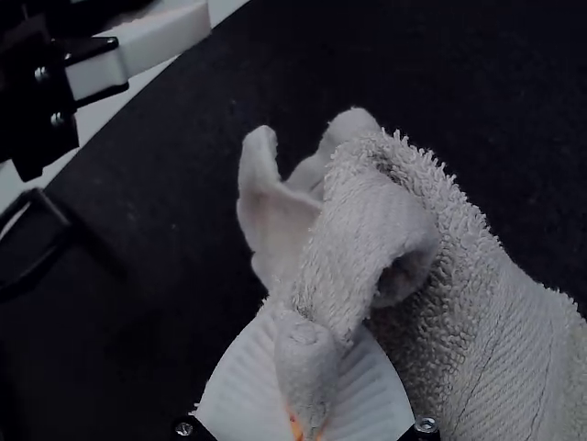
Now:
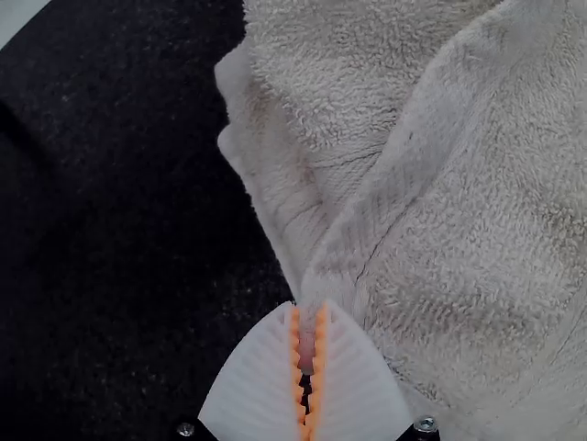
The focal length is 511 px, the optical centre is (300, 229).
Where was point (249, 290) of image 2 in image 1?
hidden
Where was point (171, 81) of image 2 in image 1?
[216, 208]
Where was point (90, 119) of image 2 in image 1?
[152, 239]
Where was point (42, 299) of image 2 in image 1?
[118, 383]
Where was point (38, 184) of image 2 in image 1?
[112, 290]
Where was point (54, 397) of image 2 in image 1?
out of view
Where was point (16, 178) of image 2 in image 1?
[92, 284]
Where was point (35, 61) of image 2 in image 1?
[100, 179]
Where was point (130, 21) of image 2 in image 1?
[180, 150]
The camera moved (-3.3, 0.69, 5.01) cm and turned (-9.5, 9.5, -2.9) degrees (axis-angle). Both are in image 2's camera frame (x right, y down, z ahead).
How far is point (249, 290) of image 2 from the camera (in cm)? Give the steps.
Same point in image 1: hidden, so can't triangulate
Depth by eye ~ 17.3 cm
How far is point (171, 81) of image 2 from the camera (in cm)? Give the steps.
Same point in image 1: (216, 208)
Lens distortion: too large to triangulate
Depth by eye ~ 22.0 cm
